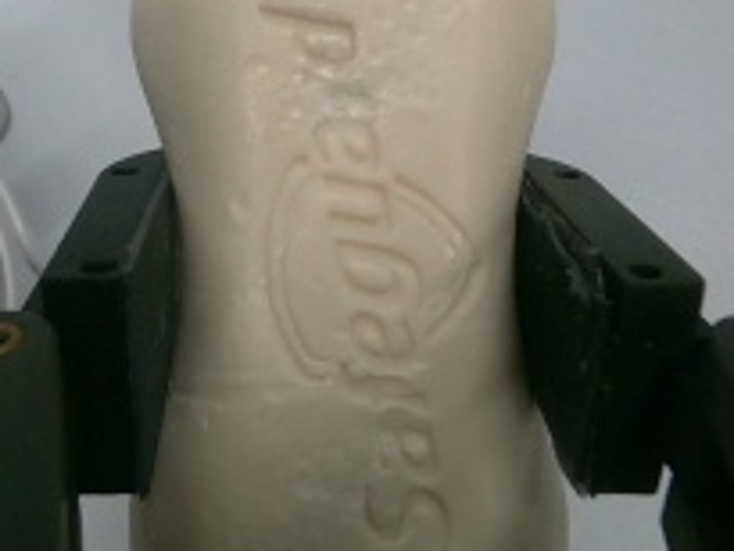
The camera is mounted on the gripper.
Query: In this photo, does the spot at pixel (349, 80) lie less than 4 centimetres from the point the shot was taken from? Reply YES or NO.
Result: NO
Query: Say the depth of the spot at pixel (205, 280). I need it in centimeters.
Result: 7.9 centimetres
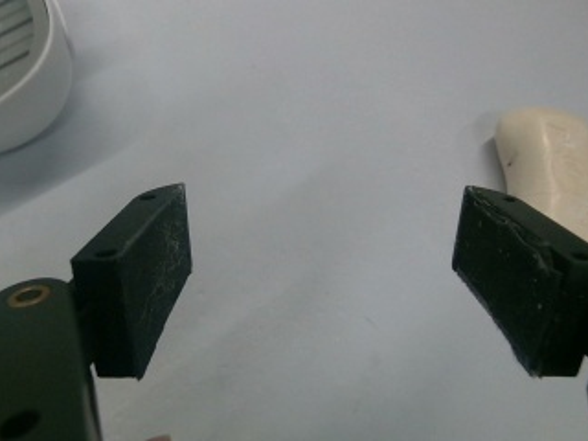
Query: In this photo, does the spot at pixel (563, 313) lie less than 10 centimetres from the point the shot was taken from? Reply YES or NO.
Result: YES
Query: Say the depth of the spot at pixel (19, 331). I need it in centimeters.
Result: 6.2 centimetres
